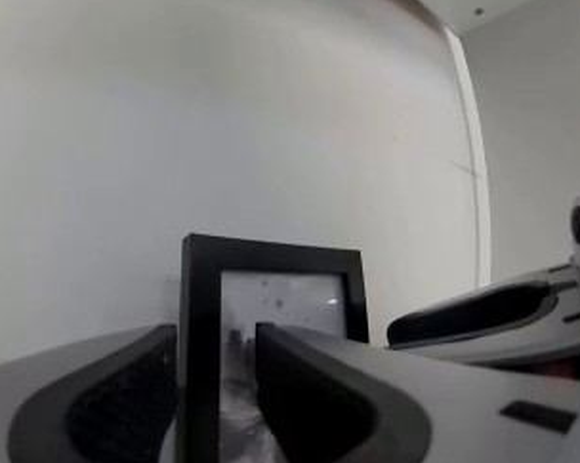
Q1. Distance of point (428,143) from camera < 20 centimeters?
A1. Nope

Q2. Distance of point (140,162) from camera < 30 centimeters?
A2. Yep

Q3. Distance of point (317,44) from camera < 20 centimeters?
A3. Nope

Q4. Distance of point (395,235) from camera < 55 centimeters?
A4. Yep

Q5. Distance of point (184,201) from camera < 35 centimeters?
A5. Yep

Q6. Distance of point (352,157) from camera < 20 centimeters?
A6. Nope

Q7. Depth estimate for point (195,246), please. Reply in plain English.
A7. The picture puts point (195,246) at a depth of 12.3 centimeters.

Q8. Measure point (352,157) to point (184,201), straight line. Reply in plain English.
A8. Taking depth into account, point (352,157) and point (184,201) are 16.3 centimeters apart.

